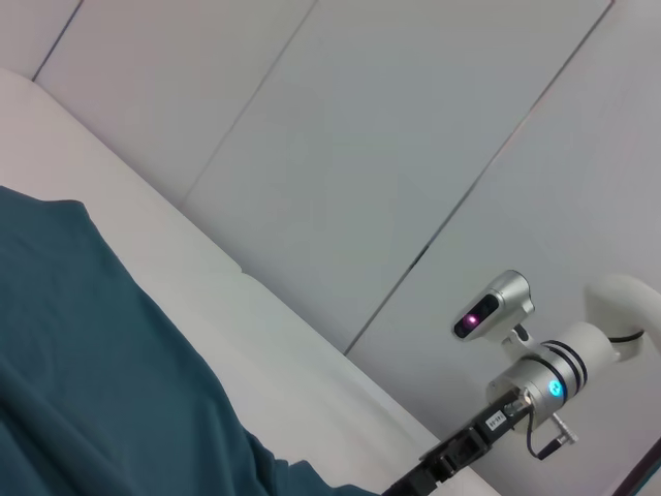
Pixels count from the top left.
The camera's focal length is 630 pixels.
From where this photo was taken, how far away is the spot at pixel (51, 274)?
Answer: 0.554 m
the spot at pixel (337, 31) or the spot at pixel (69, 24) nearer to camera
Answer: The spot at pixel (337, 31)
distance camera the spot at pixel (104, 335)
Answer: 0.517 m
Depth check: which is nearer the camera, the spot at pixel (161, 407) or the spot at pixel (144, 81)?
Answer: The spot at pixel (161, 407)
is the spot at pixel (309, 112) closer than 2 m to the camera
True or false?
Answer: True
